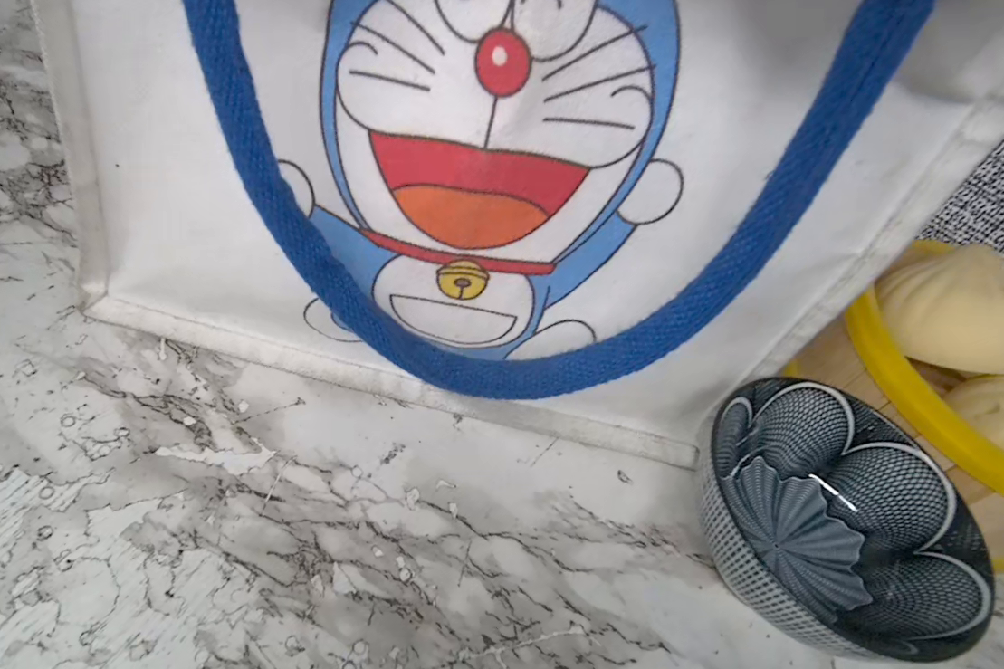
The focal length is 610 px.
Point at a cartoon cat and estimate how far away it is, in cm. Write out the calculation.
Pixel: (499, 57)
Opposite edges: (322, 63), (680, 174)
Apparent size = sqrt((680 - 322)**2 + (174 - 63)**2) = 375 px
Real size ~ 12.1 cm
Depth = focal length * real size / apparent size = 610 * 12.1 / 375 = 19.7 cm
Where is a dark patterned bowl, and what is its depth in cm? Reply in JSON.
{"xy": [843, 532], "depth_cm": 28.3}
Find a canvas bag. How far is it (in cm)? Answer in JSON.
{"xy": [505, 140], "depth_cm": 19.6}
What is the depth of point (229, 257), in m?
0.258
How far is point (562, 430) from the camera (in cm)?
30.3
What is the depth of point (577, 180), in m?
0.206
